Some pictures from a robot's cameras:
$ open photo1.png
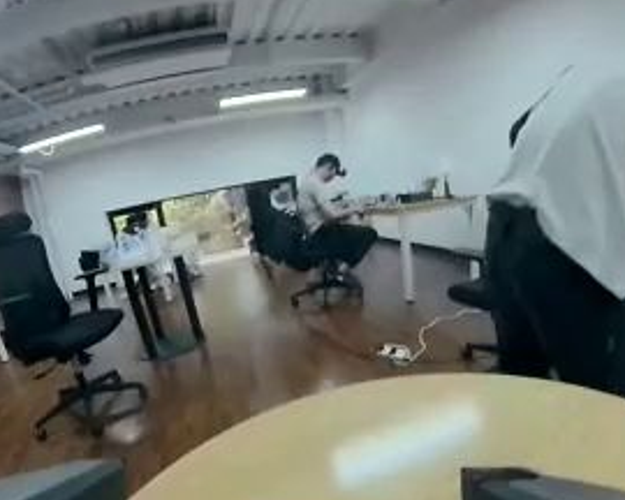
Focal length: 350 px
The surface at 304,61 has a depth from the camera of 4.28 metres.
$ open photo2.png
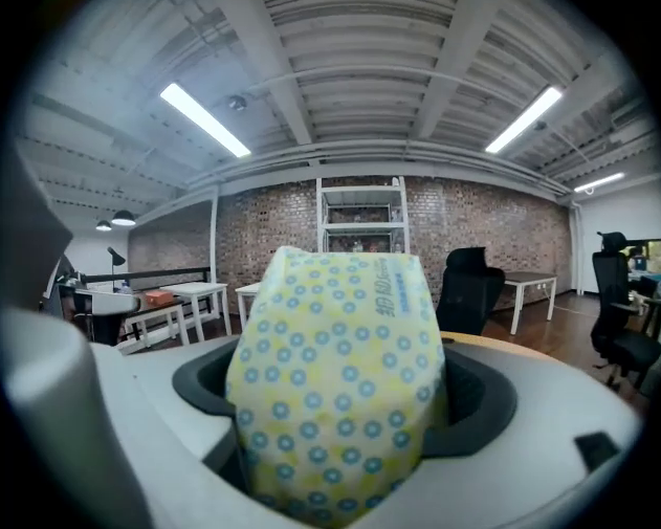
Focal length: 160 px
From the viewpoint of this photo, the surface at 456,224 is 2.03 metres away.
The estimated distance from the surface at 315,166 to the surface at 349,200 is 0.95 metres.
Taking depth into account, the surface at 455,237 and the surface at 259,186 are 3.33 metres apart.
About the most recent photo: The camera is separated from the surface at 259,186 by 2.47 metres.
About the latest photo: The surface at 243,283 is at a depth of 2.56 metres.
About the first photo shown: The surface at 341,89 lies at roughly 5.30 metres from the camera.
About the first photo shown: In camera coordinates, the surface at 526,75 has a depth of 2.42 metres.
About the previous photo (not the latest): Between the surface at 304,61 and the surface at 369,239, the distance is 2.75 metres.
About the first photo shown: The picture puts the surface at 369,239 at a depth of 2.91 metres.
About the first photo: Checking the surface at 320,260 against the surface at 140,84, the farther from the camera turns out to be the surface at 140,84.
